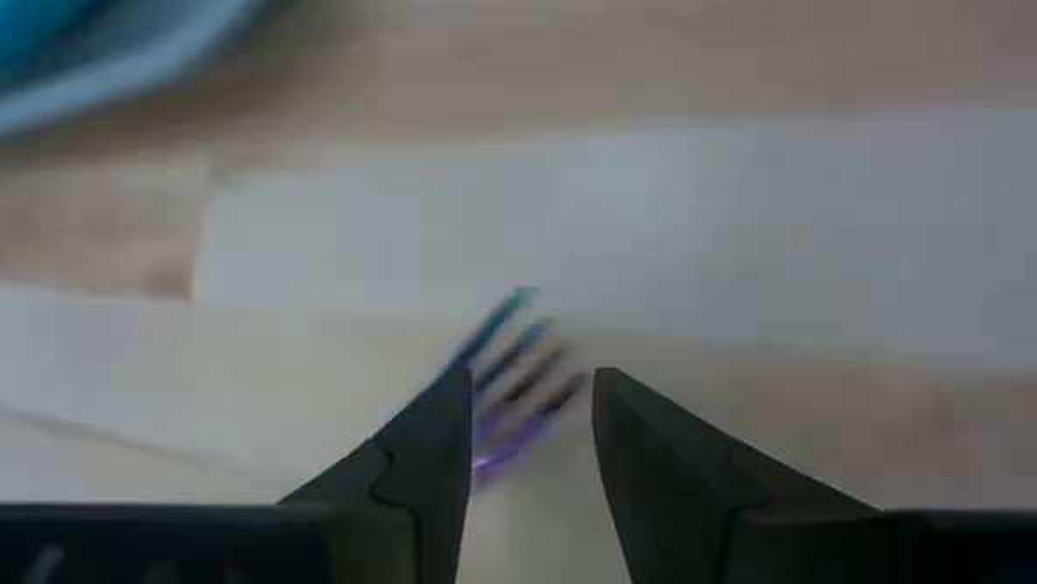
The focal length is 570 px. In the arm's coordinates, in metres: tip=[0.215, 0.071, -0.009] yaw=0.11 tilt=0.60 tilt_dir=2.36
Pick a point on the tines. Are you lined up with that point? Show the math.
Tines: at (515, 361)
Spot straight below the gripper: (564, 382)
Error right in the picture ≈ -0.012 m
Error up in the picture ≈ 0.004 m
Picture right, in the arm's axes = (cos(yaw), sin(yaw)) = (cos(0.11), sin(0.11)) = (0.994, 0.110)
Picture up, in the arm's axes = (-sin(yaw), cos(yaw)) = (-0.110, 0.994)
Move = error right * picture right + error up * picture up = -0.012 * (0.994, 0.110) + 0.004 * (-0.110, 0.994) = (-0.012, 0.003) m
New position = tip + move = (0.215, 0.071) + (-0.012, 0.003) = (0.203, 0.074) m
Length of the move = sqrt((-0.012)^2 + 0.003^2) = 0.012 m
Lined up (within 0.02 m)? 0.012 < 0.02, so yes
